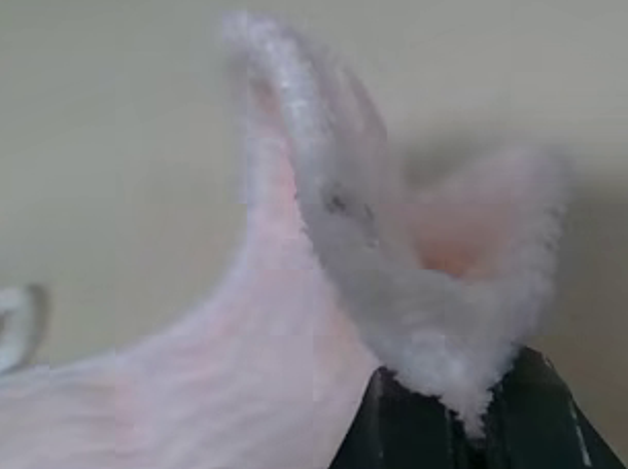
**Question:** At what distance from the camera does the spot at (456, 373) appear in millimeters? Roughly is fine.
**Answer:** 73

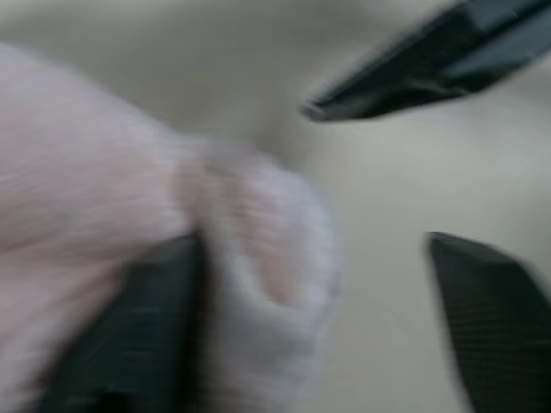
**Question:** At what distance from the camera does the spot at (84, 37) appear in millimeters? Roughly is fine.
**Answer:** 158

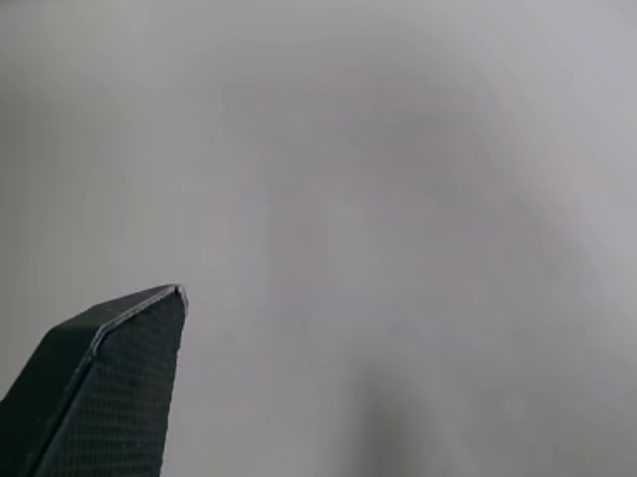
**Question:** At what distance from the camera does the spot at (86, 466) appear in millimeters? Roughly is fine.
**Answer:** 66

